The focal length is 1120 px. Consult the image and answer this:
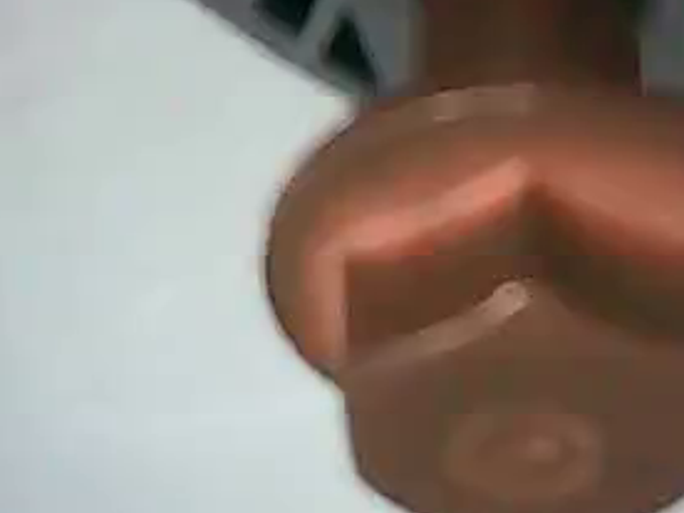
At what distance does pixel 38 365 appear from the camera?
1.007 feet

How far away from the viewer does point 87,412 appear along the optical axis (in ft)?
0.999

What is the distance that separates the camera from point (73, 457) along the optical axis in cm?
30.1

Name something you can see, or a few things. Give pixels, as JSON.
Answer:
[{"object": "copper bolt", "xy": [534, 320]}]

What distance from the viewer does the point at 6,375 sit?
0.306 metres

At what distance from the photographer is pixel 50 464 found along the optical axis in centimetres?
30.1
